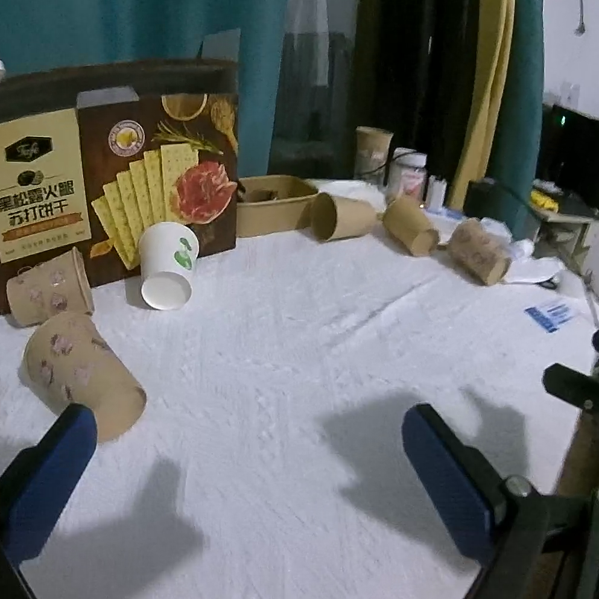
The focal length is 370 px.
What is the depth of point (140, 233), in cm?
43.8
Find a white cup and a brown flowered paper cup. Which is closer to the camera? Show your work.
White cup: pixel (166, 247), depth: about 39.8 cm
Brown flowered paper cup: pixel (69, 361), depth: about 24.5 cm
Depths: 24.5 < 39.8
Answer: brown flowered paper cup
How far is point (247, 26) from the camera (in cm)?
43.5
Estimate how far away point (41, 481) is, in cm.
7.4
